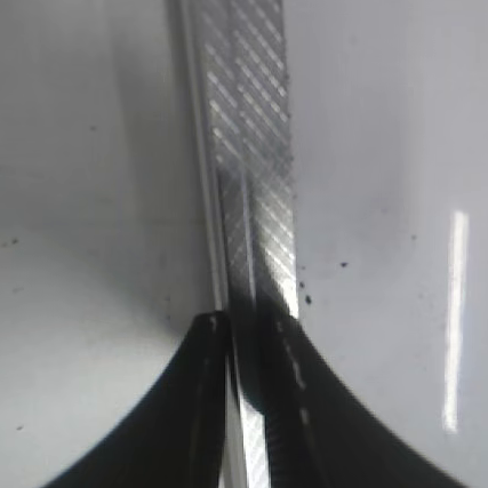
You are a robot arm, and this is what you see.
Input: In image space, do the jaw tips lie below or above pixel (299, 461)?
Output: Above.
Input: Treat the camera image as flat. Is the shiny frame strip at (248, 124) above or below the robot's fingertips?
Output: Above.
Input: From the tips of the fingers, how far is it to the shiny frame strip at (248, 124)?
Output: Roughly 54 mm.
